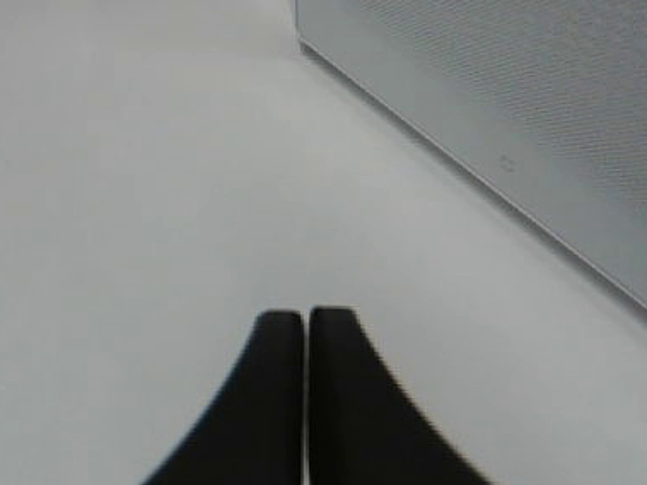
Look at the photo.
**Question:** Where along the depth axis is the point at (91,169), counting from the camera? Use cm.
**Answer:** Around 48.5 cm.

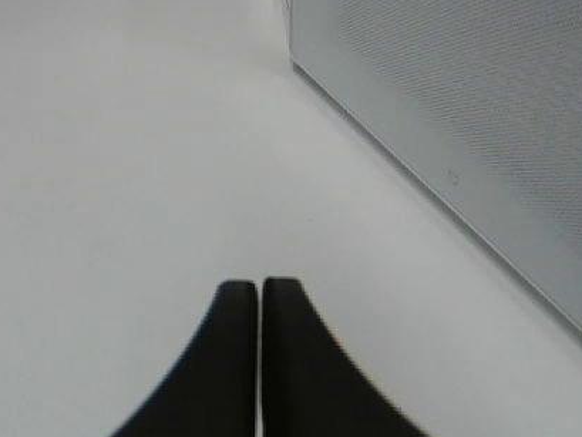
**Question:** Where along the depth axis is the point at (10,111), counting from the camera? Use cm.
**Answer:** Around 51.6 cm.

